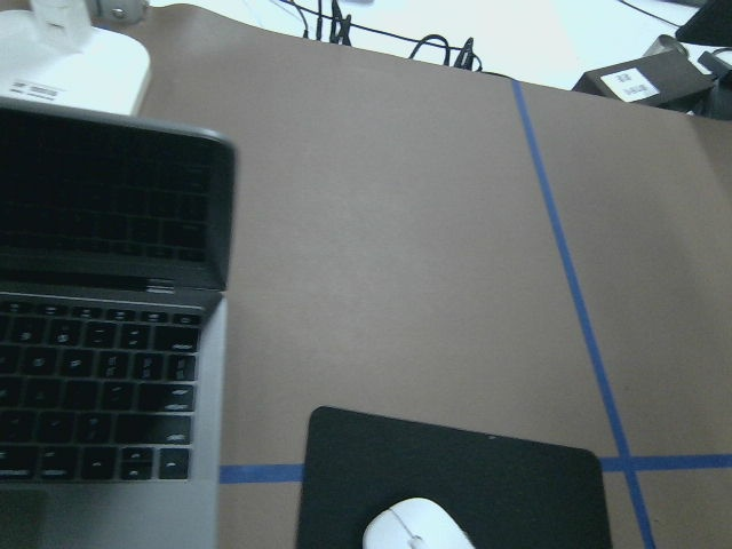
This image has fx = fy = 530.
* **which farther the spot at pixel (x=643, y=368) vs the spot at pixel (x=54, y=316):** The spot at pixel (x=643, y=368).
* **distance camera to the spot at pixel (x=466, y=506):** 329 mm.
* **which farther the spot at pixel (x=491, y=324) vs the spot at pixel (x=170, y=501):** The spot at pixel (x=491, y=324).
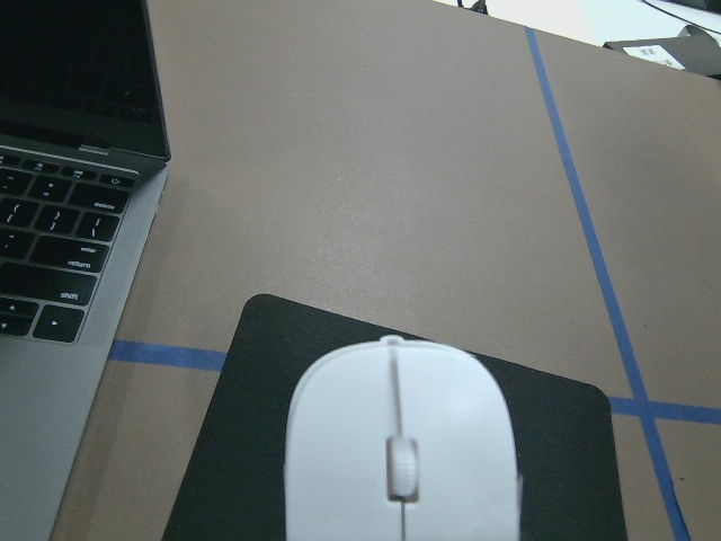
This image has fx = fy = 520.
* **which farther the spot at pixel (x=175, y=383) vs the spot at pixel (x=557, y=355):** The spot at pixel (x=557, y=355).
* **distance camera to the spot at pixel (x=546, y=248):** 349 mm.
* **which farther the spot at pixel (x=650, y=393) vs the spot at pixel (x=2, y=27):** The spot at pixel (x=650, y=393).
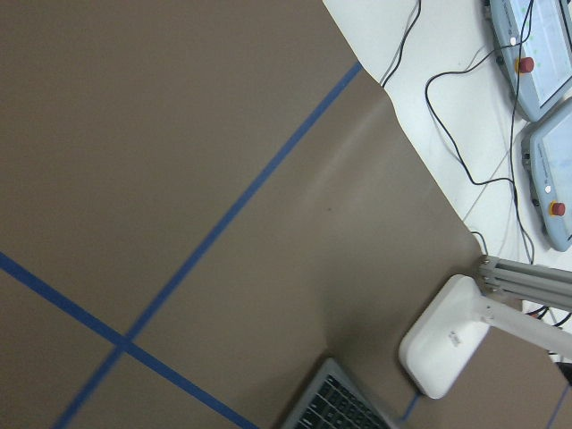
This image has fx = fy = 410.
* **which farther the spot at pixel (x=28, y=409) vs the spot at pixel (x=525, y=231):** The spot at pixel (x=525, y=231).
* **distance camera to the spot at pixel (x=21, y=26):** 321 mm.
